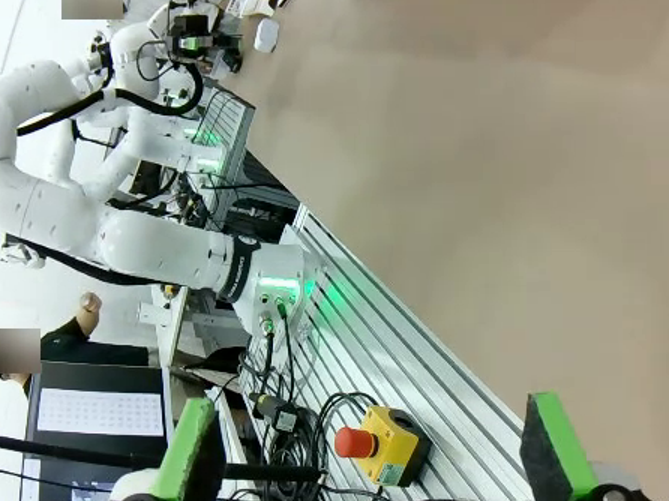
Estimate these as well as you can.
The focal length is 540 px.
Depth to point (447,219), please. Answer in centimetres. 45 centimeters
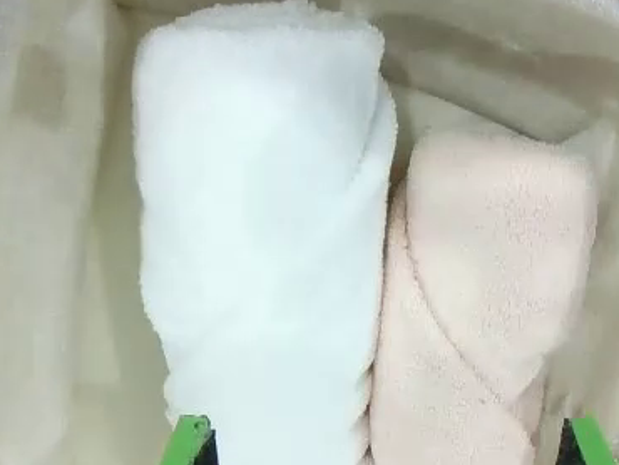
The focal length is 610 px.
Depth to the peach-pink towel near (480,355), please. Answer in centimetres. 20 centimeters
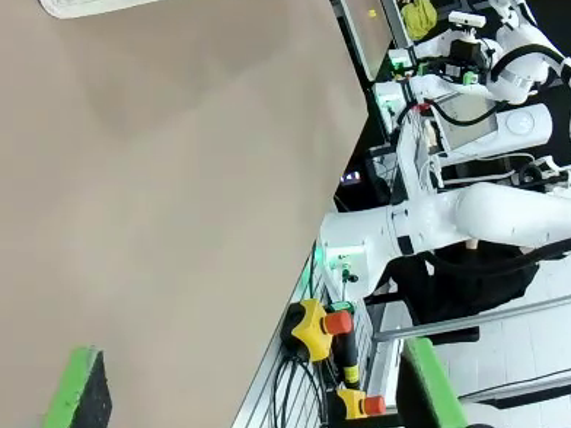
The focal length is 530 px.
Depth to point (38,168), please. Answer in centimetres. 27 centimeters
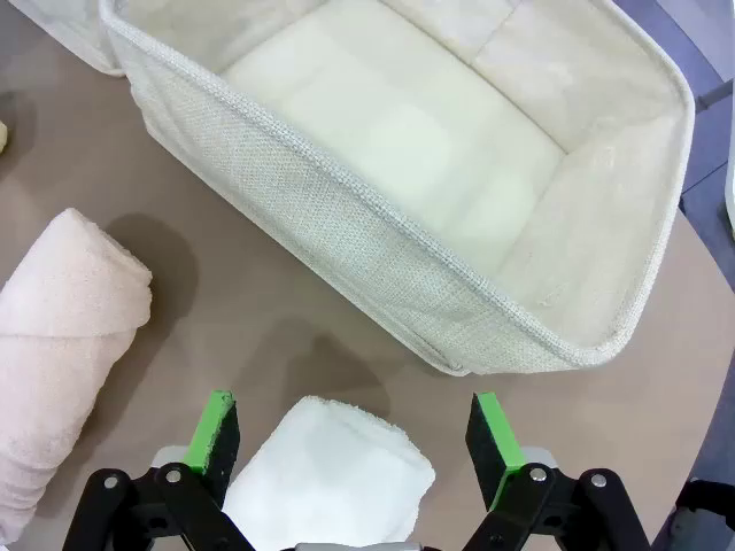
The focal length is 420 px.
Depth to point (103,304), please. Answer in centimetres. 17 centimeters
